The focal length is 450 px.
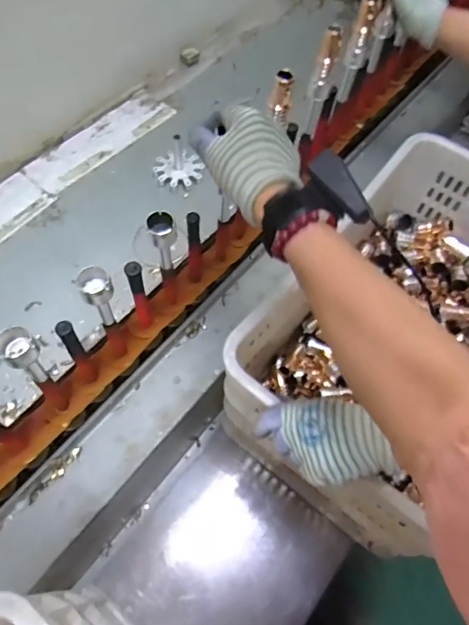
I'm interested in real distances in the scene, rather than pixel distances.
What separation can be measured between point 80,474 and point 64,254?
0.34m

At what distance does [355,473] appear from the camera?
0.44m

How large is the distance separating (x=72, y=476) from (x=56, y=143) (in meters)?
0.58

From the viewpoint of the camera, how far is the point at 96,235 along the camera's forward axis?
72.2 centimetres

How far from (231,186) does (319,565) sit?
0.60m

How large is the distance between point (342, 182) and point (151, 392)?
0.37 meters

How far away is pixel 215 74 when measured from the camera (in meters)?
0.93

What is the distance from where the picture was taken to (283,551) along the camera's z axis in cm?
70.0

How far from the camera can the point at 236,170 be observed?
0.42 meters

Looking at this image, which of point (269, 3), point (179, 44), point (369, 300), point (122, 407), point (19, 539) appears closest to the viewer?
point (369, 300)

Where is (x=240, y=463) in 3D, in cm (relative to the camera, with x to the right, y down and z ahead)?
(0.9, 25.2, 74.7)

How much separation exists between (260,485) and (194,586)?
0.17 m

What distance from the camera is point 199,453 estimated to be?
0.74 meters

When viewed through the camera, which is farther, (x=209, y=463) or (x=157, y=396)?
(x=209, y=463)

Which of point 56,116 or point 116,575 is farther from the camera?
point 56,116

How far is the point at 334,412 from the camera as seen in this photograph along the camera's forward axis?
0.45 metres

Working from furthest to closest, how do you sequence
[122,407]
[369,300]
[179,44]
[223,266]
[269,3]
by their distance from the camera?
1. [269,3]
2. [179,44]
3. [223,266]
4. [122,407]
5. [369,300]

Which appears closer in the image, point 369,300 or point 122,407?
point 369,300

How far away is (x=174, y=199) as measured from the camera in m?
0.76

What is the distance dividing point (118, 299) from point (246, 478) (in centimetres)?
35.2

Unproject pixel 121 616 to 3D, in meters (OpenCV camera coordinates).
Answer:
(-0.157, 0.422, 0.622)

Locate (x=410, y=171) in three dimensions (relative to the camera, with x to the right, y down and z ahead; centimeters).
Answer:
(30.1, -24.2, 76.8)

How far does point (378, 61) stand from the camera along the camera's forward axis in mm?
790
